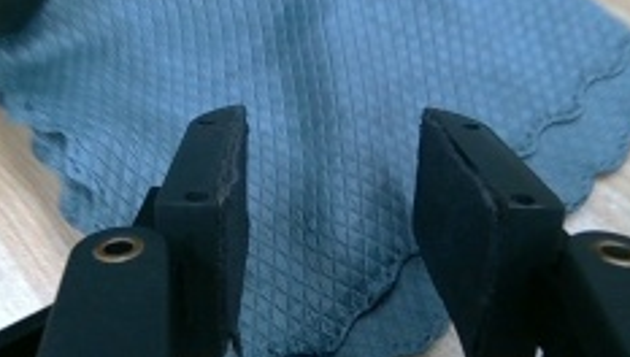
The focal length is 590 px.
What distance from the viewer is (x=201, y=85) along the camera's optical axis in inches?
4.82

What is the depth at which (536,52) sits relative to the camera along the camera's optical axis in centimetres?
13.4

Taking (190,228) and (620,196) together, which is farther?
(620,196)

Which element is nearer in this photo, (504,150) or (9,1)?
(504,150)

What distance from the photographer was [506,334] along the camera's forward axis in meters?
0.074

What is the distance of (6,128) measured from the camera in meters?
0.130

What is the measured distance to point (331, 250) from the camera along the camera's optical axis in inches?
4.56

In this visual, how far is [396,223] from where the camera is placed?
116 mm

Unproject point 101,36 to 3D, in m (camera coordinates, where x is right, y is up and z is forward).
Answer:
(-0.051, 0.034, 0.136)

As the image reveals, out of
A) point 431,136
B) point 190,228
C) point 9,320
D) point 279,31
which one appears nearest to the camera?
point 190,228

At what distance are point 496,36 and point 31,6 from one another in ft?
0.344

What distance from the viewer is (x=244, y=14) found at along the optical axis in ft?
0.444

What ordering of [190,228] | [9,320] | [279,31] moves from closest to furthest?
[190,228]
[9,320]
[279,31]

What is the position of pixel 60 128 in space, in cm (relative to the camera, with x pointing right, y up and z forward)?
(-5.3, 1.0, 11.9)

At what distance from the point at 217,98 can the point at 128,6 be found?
4.0 centimetres

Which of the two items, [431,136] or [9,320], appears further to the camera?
[9,320]

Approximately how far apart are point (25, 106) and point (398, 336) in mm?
94

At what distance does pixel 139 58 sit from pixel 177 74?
0.012 metres

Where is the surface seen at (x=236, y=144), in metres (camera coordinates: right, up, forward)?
(-0.011, 0.005, 0.083)

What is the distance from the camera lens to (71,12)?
0.137 metres

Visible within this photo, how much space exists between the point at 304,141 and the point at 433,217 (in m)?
0.033

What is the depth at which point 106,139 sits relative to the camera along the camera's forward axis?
11.2cm
